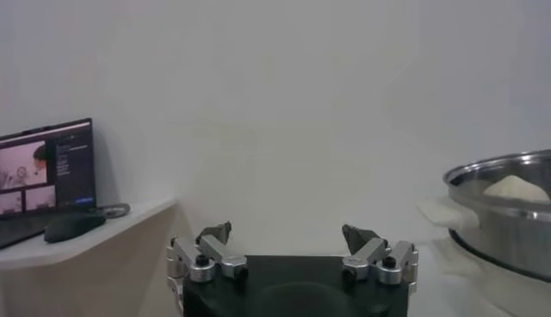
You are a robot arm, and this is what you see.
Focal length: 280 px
depth of the steamer @ (504, 215)
I need it in inches.

about 10.8 in

Need to know the nearer one: pixel (432, 24) or pixel (530, 174).

pixel (530, 174)

Compute the depth of pixel (417, 105) in camera coordinates. I need it in inches.

about 26.2 in

